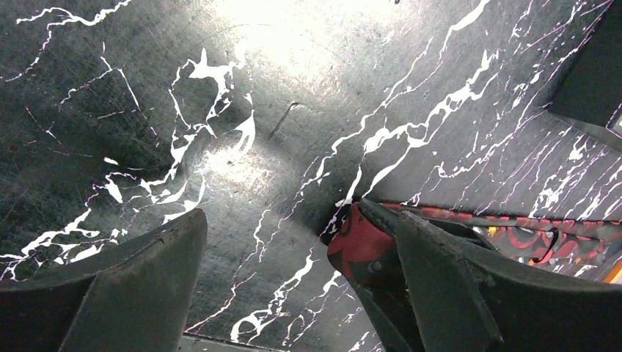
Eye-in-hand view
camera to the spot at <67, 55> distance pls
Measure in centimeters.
I'd say 12.7 cm.
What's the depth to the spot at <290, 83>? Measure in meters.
About 0.169 m.
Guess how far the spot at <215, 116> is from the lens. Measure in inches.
Roughly 6.3 in from the viewpoint.
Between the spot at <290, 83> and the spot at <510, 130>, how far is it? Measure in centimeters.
20.2 cm or so.
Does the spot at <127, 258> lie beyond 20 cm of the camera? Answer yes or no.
No
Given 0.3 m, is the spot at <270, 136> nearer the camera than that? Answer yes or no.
Yes
